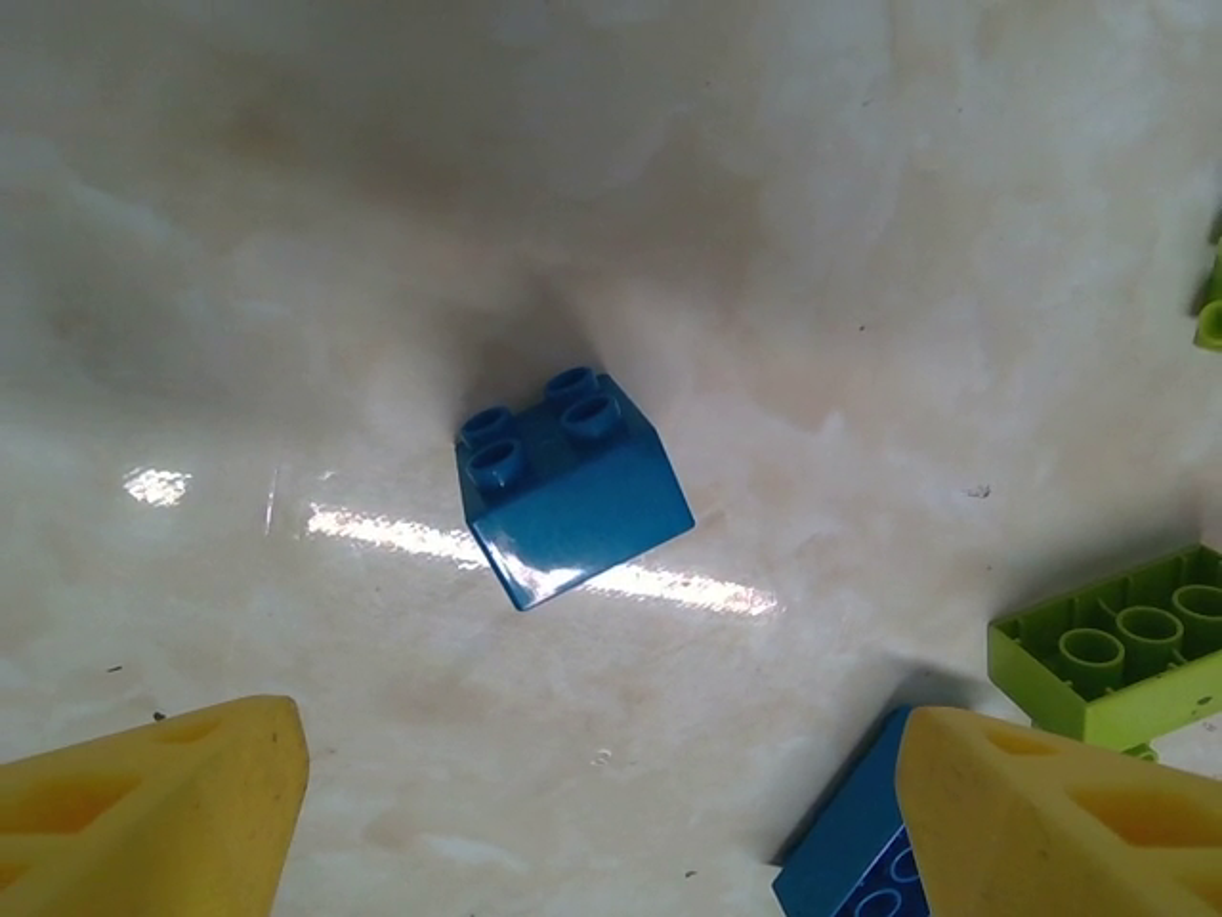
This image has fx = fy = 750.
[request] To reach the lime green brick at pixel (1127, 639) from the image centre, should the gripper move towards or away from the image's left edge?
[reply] away from
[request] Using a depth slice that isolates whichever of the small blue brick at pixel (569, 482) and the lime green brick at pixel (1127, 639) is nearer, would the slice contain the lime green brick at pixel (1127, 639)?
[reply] no
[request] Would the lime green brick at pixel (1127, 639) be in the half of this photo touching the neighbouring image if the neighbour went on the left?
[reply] no
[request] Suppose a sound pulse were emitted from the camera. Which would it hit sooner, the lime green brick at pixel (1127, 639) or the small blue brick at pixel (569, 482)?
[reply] the small blue brick
